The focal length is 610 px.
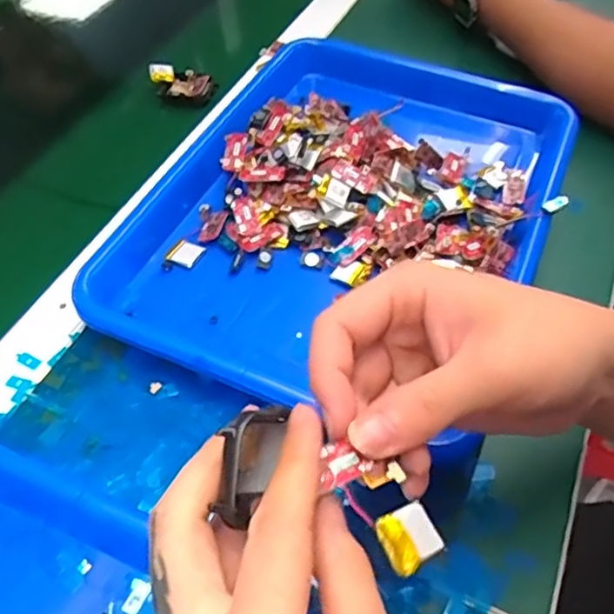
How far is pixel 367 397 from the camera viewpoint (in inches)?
9.81

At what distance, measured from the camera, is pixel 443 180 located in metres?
0.44

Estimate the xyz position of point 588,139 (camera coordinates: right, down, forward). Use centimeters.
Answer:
(22.9, -13.6, 49.9)

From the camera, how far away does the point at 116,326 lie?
34.7cm

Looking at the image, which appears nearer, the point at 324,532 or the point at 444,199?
the point at 324,532

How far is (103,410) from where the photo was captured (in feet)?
1.15

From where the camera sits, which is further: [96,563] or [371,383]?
[96,563]

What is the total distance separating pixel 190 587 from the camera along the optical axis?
17.7 cm

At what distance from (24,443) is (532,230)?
0.33 metres

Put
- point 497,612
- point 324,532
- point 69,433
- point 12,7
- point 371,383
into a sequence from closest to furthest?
point 324,532 → point 371,383 → point 497,612 → point 69,433 → point 12,7

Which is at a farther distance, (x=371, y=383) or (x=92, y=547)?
(x=92, y=547)

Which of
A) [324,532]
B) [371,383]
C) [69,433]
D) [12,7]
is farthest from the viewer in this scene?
[12,7]

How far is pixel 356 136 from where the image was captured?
43.9 centimetres

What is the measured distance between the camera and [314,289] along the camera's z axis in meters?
0.39

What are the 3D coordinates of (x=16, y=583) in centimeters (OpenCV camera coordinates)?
(-13.8, 13.2, 29.1)

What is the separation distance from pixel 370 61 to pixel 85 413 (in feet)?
1.19

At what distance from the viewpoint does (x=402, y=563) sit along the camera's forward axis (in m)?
0.20

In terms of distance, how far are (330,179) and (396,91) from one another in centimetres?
14.3

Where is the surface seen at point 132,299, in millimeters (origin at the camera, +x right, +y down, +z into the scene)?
(-109, -5, 384)

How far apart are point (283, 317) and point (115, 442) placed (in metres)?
0.12

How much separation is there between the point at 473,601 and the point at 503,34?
48.4 cm

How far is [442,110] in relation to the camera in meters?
0.51
